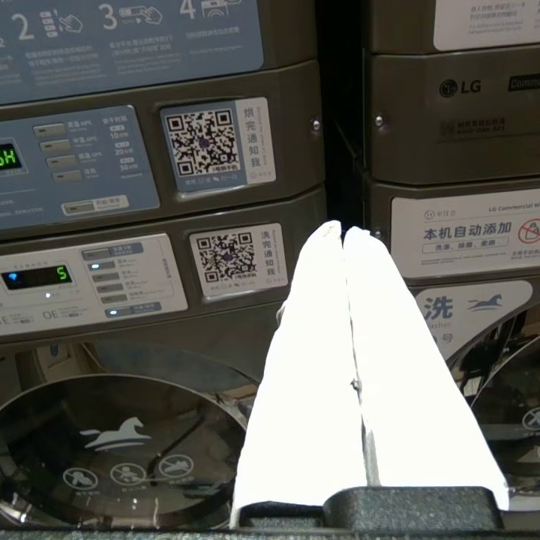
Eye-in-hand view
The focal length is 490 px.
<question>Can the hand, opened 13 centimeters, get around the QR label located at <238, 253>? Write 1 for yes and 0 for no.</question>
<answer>1</answer>
